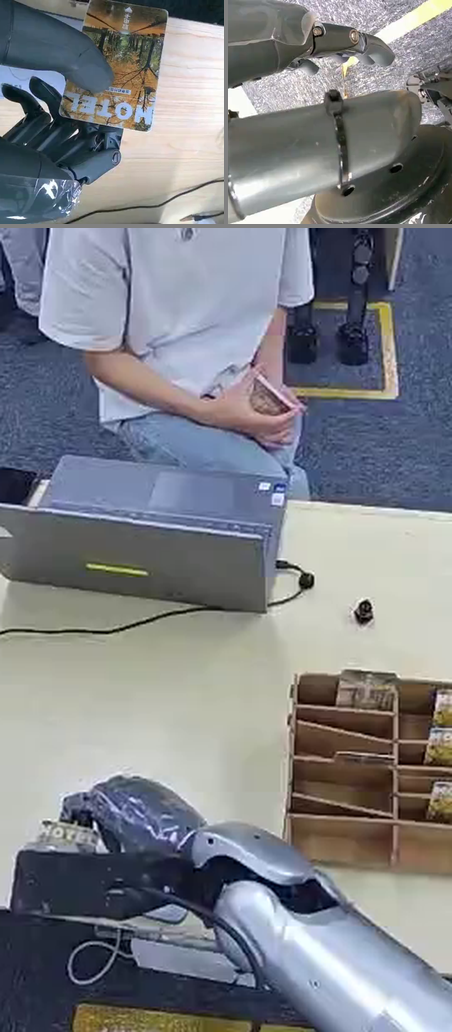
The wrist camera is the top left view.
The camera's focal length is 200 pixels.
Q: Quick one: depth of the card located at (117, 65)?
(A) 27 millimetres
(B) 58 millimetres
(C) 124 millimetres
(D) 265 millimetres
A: (C)
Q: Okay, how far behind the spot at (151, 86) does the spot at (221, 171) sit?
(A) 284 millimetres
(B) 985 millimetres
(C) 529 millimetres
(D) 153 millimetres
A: (A)
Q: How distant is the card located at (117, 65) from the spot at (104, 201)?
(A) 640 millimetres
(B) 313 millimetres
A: (B)
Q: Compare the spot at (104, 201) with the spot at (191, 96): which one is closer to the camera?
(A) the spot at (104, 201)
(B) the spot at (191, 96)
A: (B)
